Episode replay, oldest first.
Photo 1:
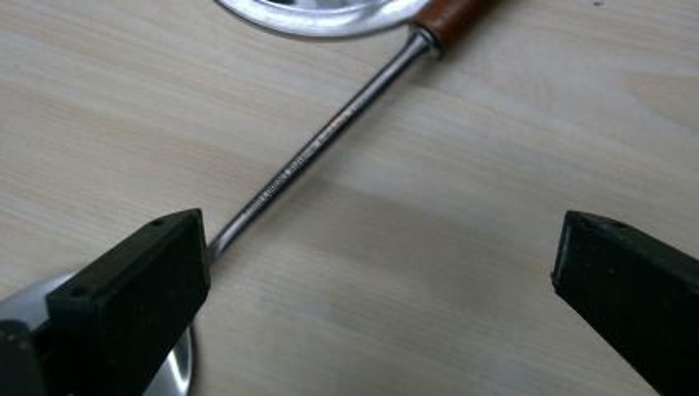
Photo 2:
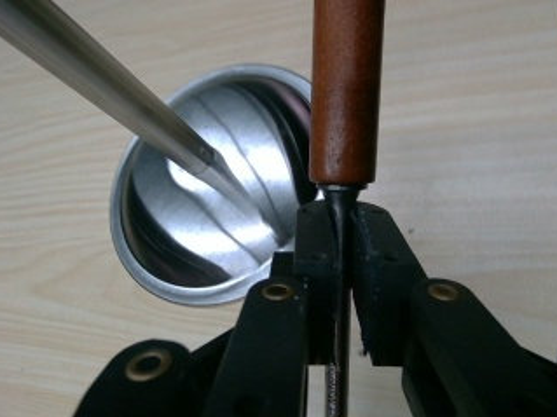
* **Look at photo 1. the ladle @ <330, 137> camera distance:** 0.123 m.
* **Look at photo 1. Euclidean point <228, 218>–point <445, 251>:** 0.083 m.
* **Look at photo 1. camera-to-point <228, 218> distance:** 0.140 m.
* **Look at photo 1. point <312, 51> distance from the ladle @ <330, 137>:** 0.039 m.
